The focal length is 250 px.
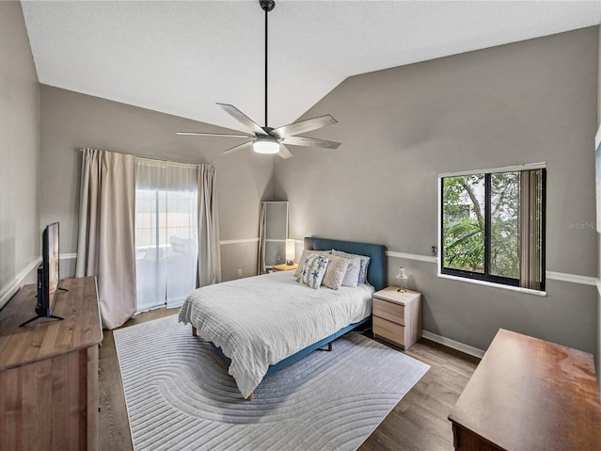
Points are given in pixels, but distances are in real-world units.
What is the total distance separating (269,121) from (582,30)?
157 inches

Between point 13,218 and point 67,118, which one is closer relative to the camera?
point 13,218

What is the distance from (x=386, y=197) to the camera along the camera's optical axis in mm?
3479

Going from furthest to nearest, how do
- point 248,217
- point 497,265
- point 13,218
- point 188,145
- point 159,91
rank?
point 248,217 → point 188,145 → point 159,91 → point 497,265 → point 13,218

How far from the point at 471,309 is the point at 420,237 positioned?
3.07 feet

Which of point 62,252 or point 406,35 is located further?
point 62,252

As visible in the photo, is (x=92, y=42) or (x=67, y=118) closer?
(x=92, y=42)

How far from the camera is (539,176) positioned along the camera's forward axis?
248cm

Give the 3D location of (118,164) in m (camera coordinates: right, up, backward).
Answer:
(-2.55, 0.85, -3.52)

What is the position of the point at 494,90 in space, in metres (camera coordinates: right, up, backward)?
(1.97, 1.37, -2.57)

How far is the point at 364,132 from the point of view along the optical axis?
3705 millimetres

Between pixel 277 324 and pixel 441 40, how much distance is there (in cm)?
321

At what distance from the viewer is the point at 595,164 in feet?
6.34

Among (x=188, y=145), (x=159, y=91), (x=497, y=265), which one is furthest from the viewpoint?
(x=188, y=145)

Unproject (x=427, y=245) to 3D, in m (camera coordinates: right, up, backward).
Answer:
(1.55, -0.24, -3.09)

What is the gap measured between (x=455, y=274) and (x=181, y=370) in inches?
128

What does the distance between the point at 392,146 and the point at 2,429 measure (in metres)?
3.91

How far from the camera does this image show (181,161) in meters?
4.18

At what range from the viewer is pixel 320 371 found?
98.8 inches

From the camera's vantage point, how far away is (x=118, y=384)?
2.32 meters

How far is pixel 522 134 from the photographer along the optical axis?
2432 millimetres

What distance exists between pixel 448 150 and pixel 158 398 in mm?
3786

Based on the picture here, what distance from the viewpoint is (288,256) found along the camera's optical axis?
4918mm
